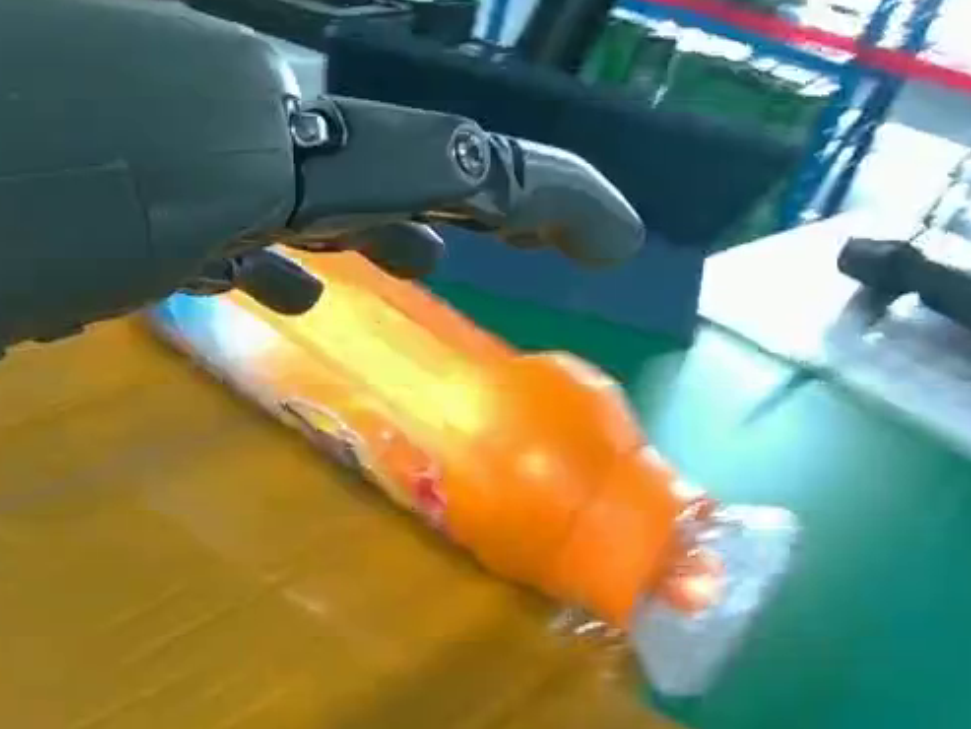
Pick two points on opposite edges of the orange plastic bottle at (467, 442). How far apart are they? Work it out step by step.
Real size: about 6.3 cm
Endpoints: (418, 513), (532, 353)
Size in pixels = sqrt((532 - 418)^2 + (513 - 353)^2) = 196 px
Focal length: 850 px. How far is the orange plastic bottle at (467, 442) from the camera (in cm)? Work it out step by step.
Distance from the camera = focal length * real size / size in pixels = 850 * 6.3 / 196 = 27.3 cm
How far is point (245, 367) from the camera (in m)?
0.304
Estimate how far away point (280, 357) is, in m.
0.293
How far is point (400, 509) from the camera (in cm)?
30.7
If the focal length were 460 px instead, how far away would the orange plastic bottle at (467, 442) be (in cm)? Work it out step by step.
Distance from the camera = focal length * real size / size in pixels = 460 * 6.3 / 196 = 14.8 cm
